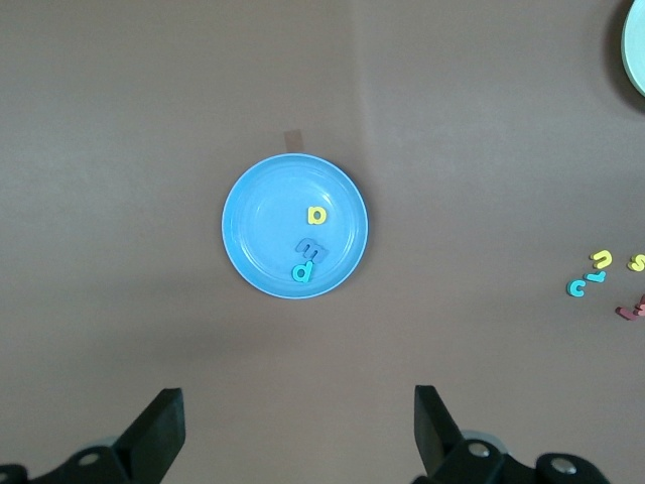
In the wrist view, how should the gripper be shifted to sit in line with the blue plate at pixel [292, 257]?
Left: 1.4 in; up: 0.5 in
In gripper-forward terms, how far away is the blue plate at pixel [292, 257] from the tips?
15.4 in
